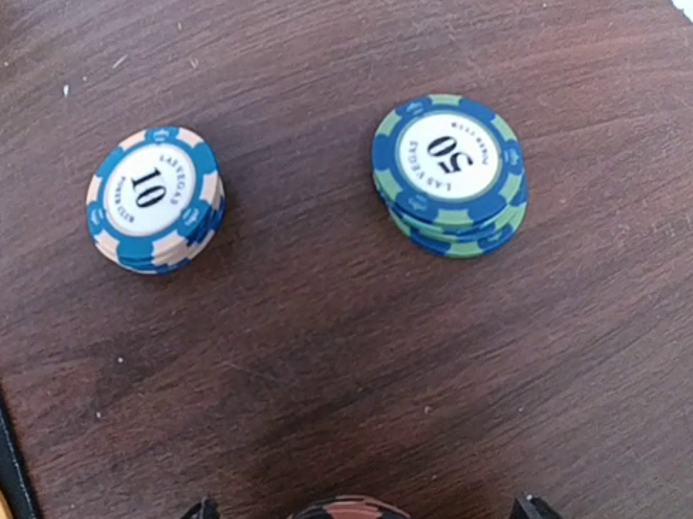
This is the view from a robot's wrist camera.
What distance is the surface at <300, 104> from the camera at? around 14.4 cm
Which one is closer to the lens, the surface at <499, 359> or the surface at <118, 85>, in this image? the surface at <499, 359>
what depth is the surface at <611, 236> at around 12.5 cm
Work out how far the surface at <443, 156> is from the camera's viewpoint. around 12.0 cm
Distance, the surface at <486, 253> to the surface at <499, 359>? around 2.8 cm
How far is the surface at <554, 223> from me, looking through this camera? around 12.8 cm
Guess how far the surface at <486, 253> is from the lens. around 12.5 cm
